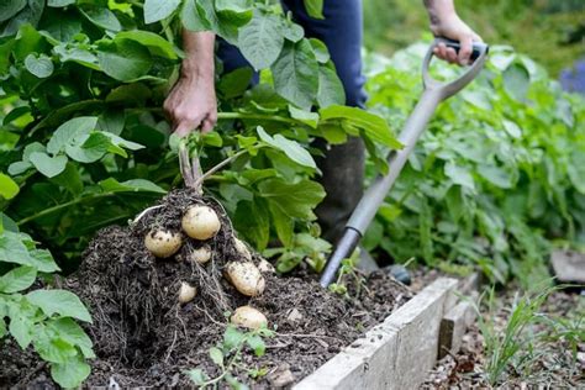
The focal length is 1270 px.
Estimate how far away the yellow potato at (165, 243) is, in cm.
169.3
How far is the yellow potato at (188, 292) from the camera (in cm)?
169.1
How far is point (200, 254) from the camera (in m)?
1.713
